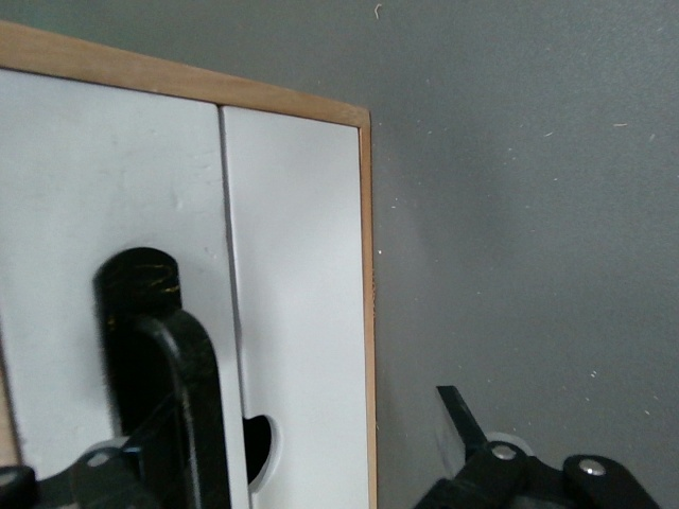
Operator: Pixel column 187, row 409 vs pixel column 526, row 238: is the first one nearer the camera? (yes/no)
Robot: yes
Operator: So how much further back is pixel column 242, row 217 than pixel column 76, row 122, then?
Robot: 54 mm
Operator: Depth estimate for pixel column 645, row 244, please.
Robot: 187 mm
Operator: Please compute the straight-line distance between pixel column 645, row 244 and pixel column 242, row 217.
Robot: 183 mm
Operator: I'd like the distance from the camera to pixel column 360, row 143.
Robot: 249 mm
